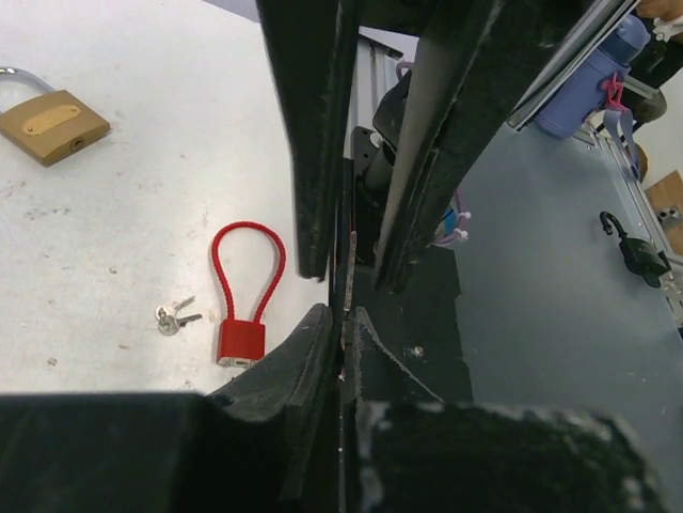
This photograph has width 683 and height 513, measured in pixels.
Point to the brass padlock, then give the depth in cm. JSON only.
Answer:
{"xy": [45, 123], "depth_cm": 38.2}

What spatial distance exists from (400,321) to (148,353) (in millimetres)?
220

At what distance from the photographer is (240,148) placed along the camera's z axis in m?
0.476

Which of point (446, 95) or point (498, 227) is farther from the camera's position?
point (498, 227)

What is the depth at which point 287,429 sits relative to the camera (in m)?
0.058

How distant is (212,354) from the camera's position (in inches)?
13.84

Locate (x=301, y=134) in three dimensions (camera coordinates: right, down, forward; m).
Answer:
(-0.009, -0.027, 0.102)

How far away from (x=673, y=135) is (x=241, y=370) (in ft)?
8.964

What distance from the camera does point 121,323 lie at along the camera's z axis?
0.337 m

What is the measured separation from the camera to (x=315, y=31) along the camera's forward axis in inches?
3.46

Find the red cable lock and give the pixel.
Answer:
(241, 339)

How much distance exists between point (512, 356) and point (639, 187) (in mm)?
543

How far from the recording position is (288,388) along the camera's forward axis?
8.2 centimetres

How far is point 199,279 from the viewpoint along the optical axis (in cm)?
38.0

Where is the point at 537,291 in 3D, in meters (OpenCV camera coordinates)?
(0.235, 0.042, 0.544)

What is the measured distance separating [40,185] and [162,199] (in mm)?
91

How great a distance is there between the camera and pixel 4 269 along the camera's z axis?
12.84 inches

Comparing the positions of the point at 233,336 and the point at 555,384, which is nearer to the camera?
the point at 233,336

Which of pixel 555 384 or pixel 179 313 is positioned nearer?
pixel 179 313
